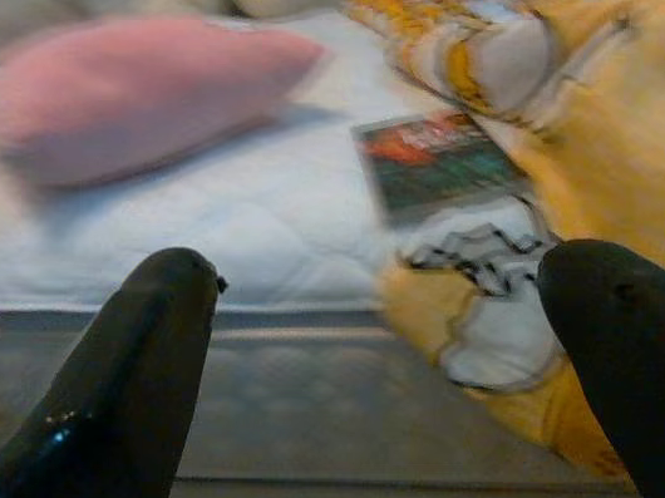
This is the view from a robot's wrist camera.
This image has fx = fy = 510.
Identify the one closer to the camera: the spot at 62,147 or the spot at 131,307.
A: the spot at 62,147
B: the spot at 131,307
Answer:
B
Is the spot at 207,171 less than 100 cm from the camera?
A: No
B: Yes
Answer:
B
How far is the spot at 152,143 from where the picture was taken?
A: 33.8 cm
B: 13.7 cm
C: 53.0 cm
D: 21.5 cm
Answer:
C
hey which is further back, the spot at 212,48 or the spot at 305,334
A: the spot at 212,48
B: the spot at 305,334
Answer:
A
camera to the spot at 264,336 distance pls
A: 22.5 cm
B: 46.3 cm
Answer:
B
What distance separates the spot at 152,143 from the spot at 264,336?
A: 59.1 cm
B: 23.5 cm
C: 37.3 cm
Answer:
B
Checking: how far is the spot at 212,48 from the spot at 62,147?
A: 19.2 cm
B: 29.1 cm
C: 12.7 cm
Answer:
A
